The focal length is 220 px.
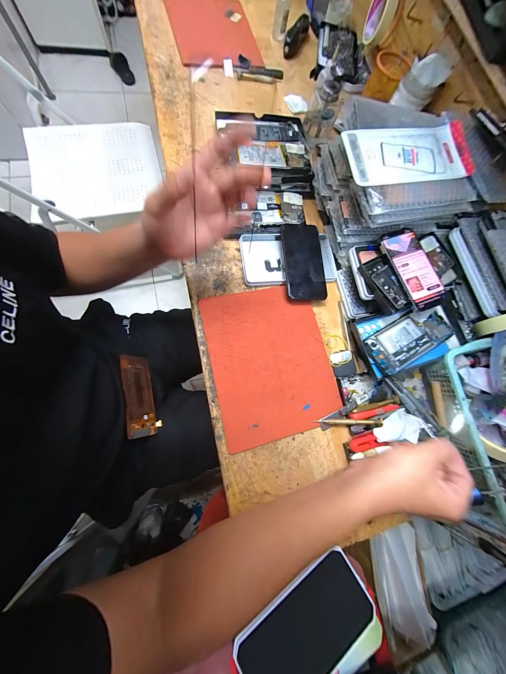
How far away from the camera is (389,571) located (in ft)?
1.326

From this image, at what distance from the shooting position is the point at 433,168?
34.9 cm

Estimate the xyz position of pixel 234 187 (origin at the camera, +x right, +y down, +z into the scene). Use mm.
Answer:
(-21, -169, 253)

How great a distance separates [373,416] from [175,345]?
0.396 meters

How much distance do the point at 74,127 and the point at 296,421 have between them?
1.076 metres

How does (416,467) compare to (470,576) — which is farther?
(470,576)

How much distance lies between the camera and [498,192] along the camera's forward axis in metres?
0.369

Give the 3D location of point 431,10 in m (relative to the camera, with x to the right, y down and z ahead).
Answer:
(0.357, -0.652, 0.449)

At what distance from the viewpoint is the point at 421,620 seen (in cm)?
35.8

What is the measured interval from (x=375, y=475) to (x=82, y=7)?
182.9 cm

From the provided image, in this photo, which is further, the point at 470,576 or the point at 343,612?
the point at 470,576

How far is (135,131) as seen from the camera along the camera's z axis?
75.0 cm

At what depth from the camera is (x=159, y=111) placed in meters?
0.462

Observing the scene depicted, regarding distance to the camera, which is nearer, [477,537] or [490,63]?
[477,537]

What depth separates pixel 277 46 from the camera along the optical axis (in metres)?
0.564

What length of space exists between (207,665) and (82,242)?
2.070ft

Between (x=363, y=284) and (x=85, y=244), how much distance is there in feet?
1.443

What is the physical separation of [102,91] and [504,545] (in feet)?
6.760

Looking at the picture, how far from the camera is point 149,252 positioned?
0.291 meters

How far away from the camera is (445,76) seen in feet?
1.396

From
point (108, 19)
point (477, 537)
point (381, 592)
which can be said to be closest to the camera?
point (477, 537)

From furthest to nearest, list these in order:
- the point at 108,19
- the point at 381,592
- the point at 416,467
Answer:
the point at 108,19 → the point at 381,592 → the point at 416,467

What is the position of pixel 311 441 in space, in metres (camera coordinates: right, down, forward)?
(0.096, 0.171, 0.368)
